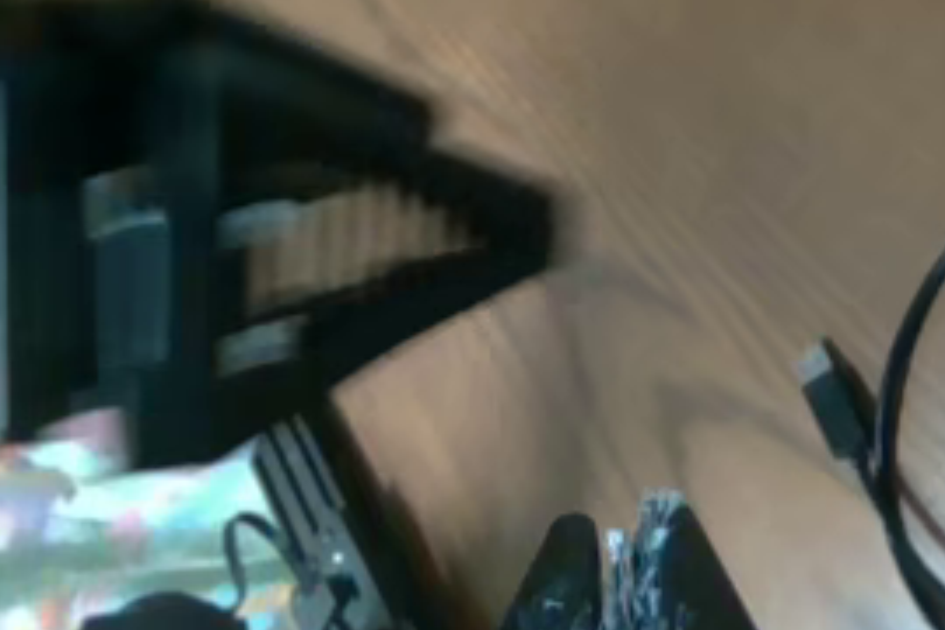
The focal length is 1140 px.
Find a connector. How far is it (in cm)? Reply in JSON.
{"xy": [838, 397], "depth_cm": 37.5}
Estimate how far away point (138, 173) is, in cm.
16.6
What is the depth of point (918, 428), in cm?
35.8
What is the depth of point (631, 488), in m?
0.452
